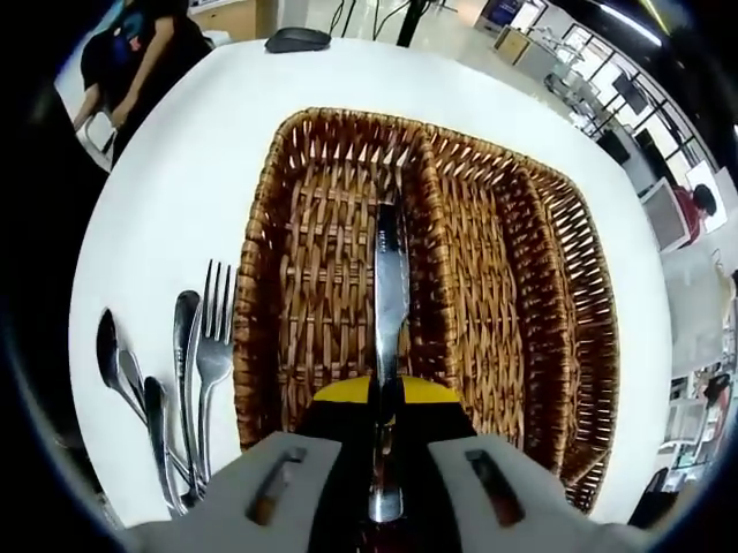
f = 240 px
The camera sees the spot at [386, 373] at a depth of 11.1 cm.
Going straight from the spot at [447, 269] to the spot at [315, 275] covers 7.5 cm.
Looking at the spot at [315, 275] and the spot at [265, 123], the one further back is the spot at [265, 123].
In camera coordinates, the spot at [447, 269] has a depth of 10.9 cm.
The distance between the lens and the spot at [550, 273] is 13.0 cm.
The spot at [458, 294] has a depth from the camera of 15.2 cm.
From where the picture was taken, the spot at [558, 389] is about 10.8 cm away.
